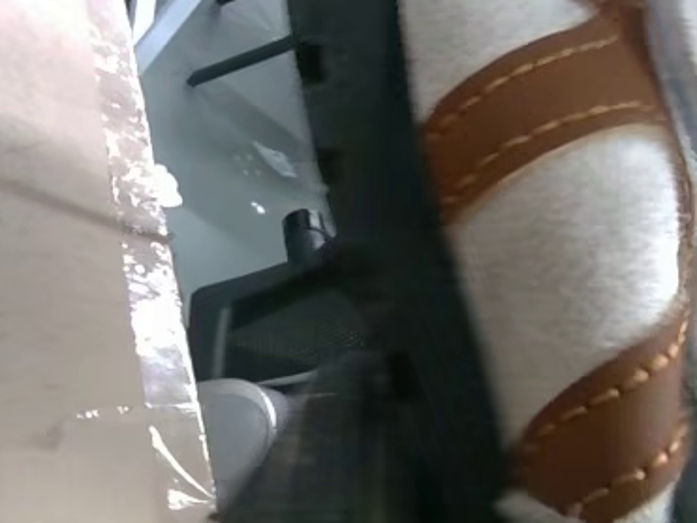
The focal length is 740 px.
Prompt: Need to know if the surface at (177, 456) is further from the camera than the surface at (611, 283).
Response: Yes.

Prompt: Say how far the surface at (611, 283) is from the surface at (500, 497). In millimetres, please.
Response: About 20 millimeters.

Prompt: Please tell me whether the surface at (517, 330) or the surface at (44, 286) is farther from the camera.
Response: The surface at (44, 286).

